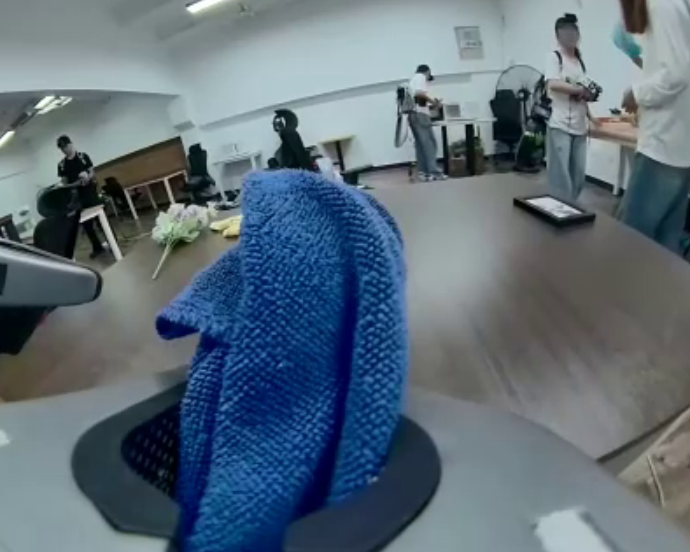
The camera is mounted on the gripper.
What distance is the surface at 190,300 from the camera at? Answer: ~7.4 centimeters
What distance is the surface at 97,139 from the camera at? Answer: ~328.2 centimeters
Say the depth of the surface at 21,253. Answer: ~8.1 centimeters
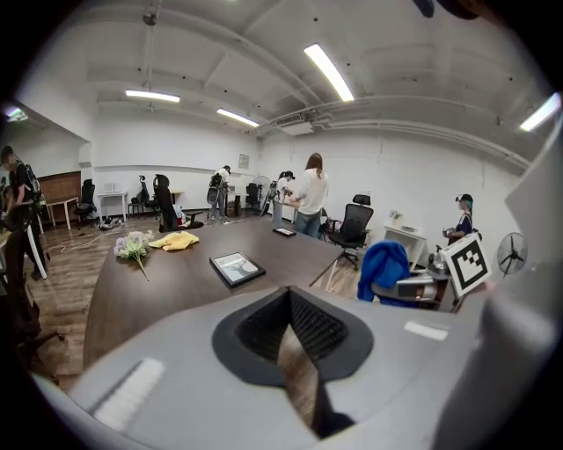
What distance is the surface at 313,326 from the camera at? Answer: ~7.3 centimeters
What distance is the surface at 225,179 from the camera at? Answer: ~324.3 centimeters
Say the depth of the surface at 334,235. Answer: ~214.0 centimeters
